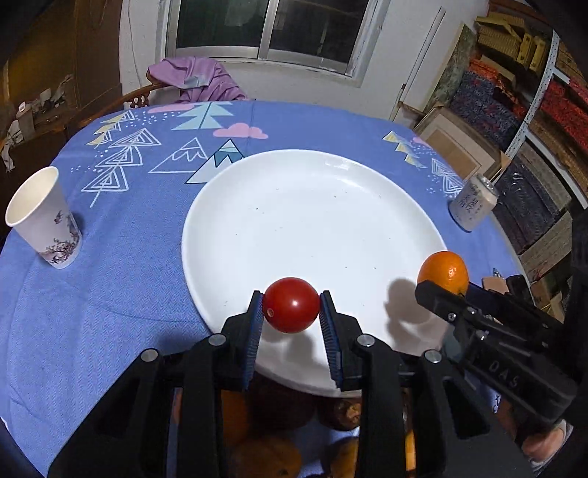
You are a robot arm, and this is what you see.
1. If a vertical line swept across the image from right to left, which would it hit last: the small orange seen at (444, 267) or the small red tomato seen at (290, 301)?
The small red tomato.
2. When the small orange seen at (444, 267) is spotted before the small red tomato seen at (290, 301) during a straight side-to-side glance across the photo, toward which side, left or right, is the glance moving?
Left.
